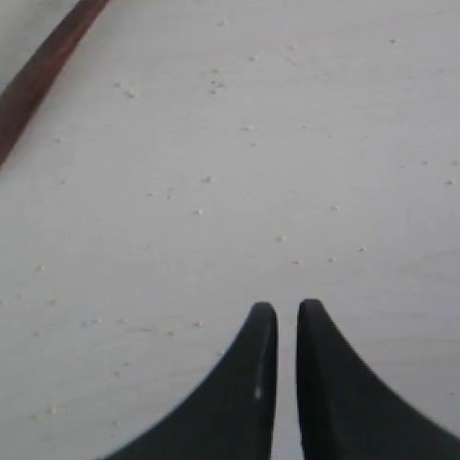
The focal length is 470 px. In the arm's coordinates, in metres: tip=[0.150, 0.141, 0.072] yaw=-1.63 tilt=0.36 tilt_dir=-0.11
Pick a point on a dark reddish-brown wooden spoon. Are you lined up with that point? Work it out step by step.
Dark reddish-brown wooden spoon: pixel (5, 122)
Going straight down, the gripper lands at: (278, 284)
Offset right in the image ≈ -0.114 m
Offset up in the image ≈ 0.065 m
Image right, in the arm's axes = (cos(yaw), sin(yaw)) = (cos(-1.63), sin(-1.63)) = (-0.059, -0.998)
Image up, in the arm's axes = (-sin(yaw), cos(yaw)) = (0.998, -0.059)
Move = offset right × image right + offset up × image up = -0.114 × (-0.059, -0.998) + 0.065 × (0.998, -0.059) = (0.072, 0.110) m
Target = tip + move = (0.150, 0.141) + (0.072, 0.110) = (0.222, 0.251) m
Length of the move = √(0.072² + 0.110²) = 0.131 m
Lined up (within 0.02 m)? 0.131 ≥ 0.02, so no
